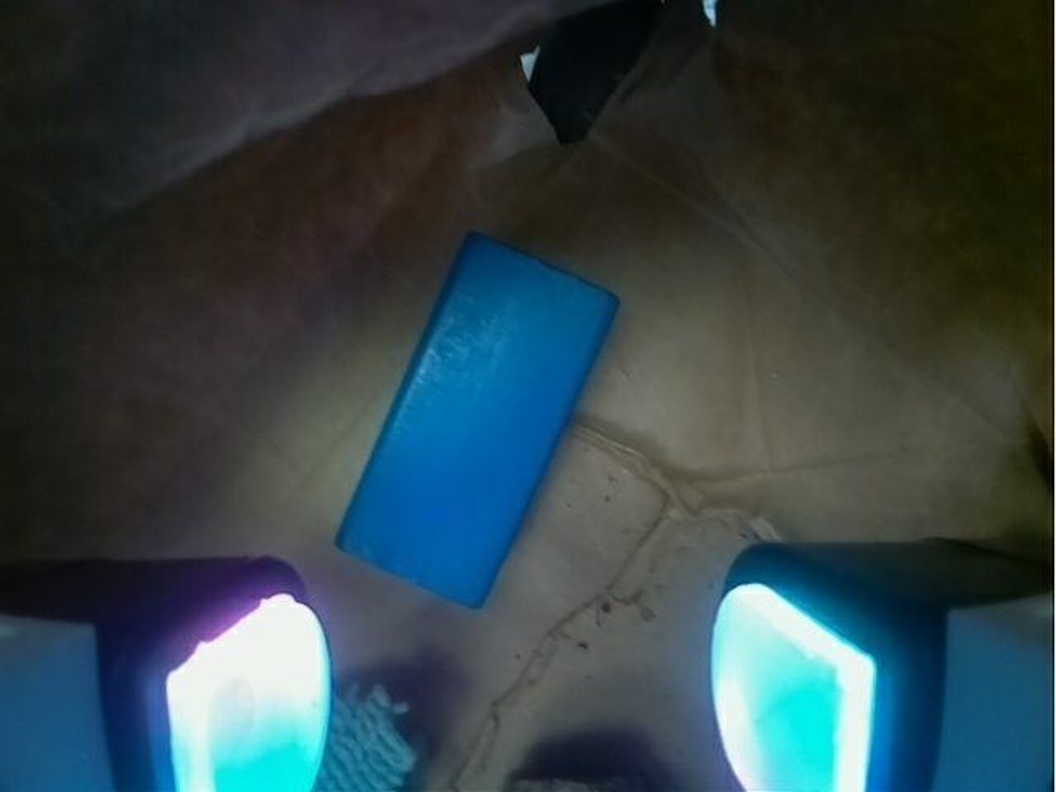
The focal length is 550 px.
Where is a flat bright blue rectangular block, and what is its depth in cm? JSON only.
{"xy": [479, 416], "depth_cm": 9.5}
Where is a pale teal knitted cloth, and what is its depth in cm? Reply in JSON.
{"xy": [368, 740], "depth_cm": 10.4}
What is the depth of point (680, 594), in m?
0.110
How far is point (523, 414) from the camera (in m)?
0.095
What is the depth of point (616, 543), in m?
0.112
